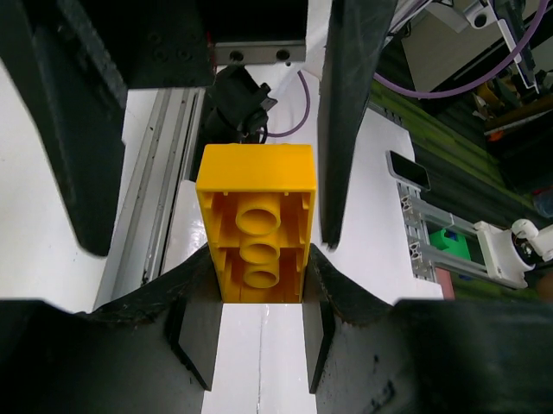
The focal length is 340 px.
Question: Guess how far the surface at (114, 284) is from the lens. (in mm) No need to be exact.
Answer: 404

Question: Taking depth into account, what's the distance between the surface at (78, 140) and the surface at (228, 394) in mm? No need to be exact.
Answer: 398

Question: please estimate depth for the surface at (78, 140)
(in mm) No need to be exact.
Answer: 103

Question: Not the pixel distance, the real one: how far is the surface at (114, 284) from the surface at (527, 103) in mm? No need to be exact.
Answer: 5073

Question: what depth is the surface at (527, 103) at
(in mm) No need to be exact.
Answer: 4062

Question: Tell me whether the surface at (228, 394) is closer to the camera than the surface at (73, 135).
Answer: no

